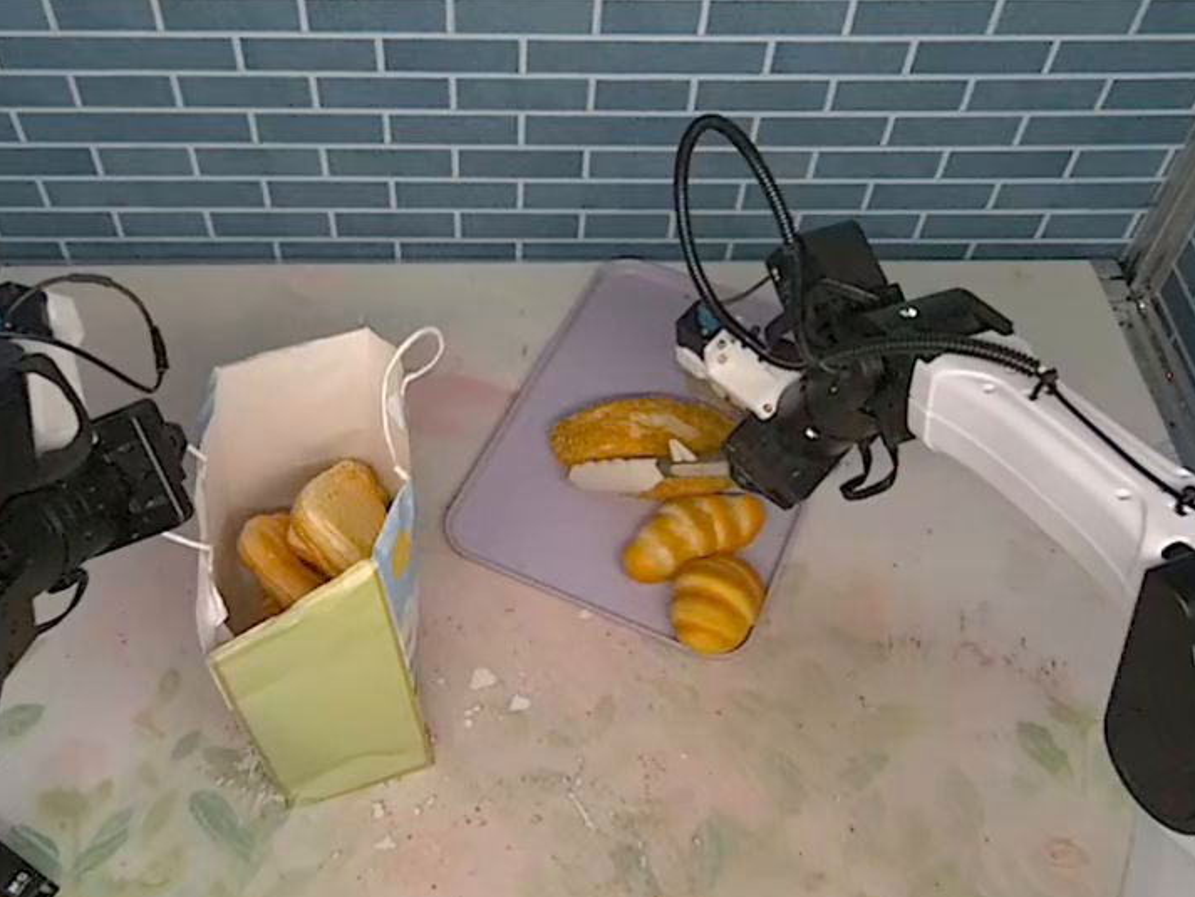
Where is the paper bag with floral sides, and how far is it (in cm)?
(304, 483), 85.1 cm
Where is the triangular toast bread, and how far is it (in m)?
(334, 523), 0.823 m
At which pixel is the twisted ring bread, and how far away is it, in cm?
(272, 569), 83.4 cm
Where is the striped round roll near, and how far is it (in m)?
(716, 599), 0.951 m
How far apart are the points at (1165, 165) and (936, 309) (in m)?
0.661
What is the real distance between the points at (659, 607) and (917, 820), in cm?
24.3
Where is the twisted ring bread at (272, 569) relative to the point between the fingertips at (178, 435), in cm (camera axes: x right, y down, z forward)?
3.7, 9.5, 9.6
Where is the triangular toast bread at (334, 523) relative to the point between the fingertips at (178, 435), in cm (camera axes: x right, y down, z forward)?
8.1, 6.3, 8.5
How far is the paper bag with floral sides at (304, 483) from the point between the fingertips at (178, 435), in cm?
13.2
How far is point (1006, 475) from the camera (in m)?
0.622
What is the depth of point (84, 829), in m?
0.886
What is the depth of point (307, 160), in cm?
119.5
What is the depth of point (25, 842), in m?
0.879
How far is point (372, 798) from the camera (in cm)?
89.3
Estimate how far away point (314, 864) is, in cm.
86.6
